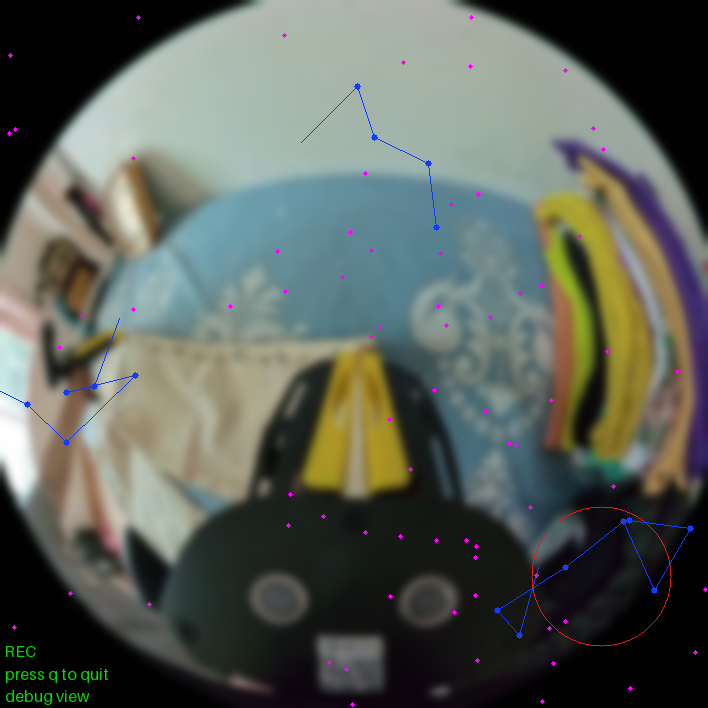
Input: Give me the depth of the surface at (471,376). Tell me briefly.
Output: Somewhere near 24.3 cm.
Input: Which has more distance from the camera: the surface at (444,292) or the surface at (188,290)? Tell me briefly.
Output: It would be the surface at (188,290).
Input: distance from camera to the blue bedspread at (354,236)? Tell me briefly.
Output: Close to 31.0 cm.
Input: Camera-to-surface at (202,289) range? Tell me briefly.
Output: I'd say 34.2 cm.
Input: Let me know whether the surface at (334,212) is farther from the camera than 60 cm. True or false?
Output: False
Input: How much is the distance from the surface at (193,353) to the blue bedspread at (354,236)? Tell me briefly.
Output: Approximately 34.6 cm.
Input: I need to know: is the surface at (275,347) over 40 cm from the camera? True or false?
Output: False
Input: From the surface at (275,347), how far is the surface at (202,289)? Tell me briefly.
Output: That's roughly 24.7 cm.
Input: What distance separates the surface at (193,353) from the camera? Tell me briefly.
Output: Approximately 30.2 cm.
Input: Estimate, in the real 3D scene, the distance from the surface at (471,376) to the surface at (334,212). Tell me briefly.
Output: About 36.4 cm.
